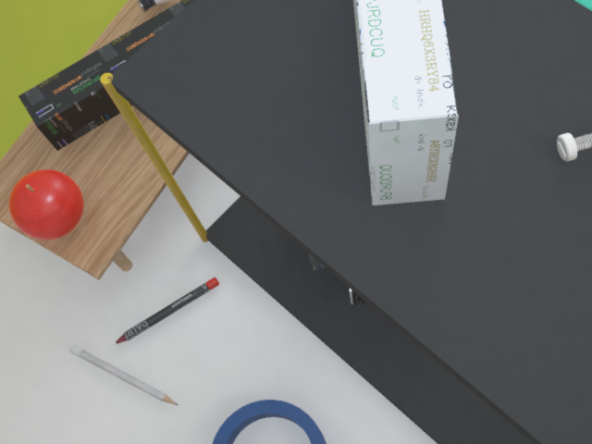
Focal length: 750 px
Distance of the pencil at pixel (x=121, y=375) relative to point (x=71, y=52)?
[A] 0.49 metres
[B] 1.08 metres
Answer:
A
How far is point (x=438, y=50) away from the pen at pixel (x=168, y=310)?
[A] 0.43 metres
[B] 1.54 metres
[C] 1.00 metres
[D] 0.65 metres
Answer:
A
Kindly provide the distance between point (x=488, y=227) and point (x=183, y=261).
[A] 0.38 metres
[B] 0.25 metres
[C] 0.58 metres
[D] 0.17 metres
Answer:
A
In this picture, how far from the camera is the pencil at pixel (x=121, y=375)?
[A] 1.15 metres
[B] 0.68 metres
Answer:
B
